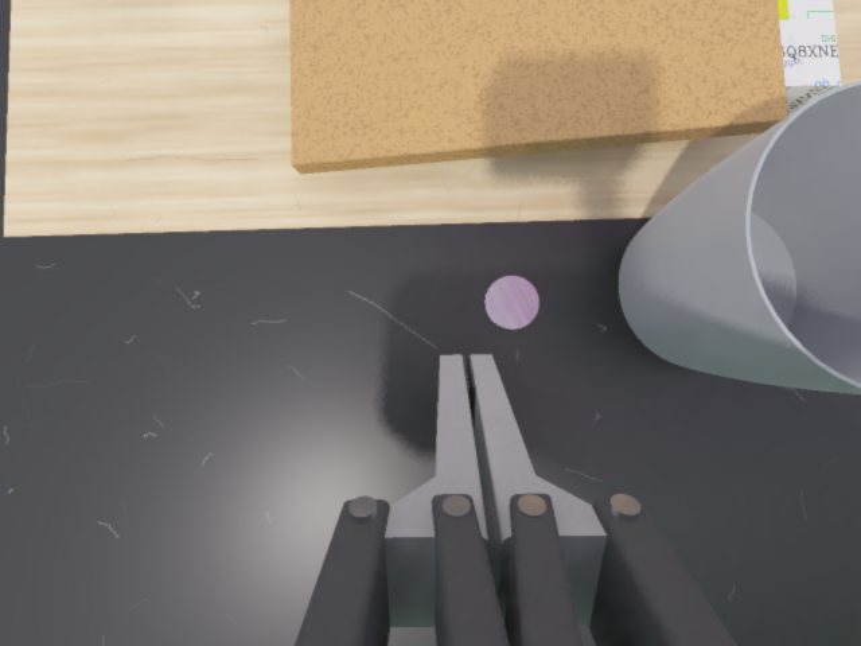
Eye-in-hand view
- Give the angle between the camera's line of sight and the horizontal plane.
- 85 degrees
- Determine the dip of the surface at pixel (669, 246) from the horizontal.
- 87 degrees
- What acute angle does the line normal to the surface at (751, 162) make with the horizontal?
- 0 degrees
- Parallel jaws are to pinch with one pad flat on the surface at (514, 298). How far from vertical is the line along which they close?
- 0 degrees
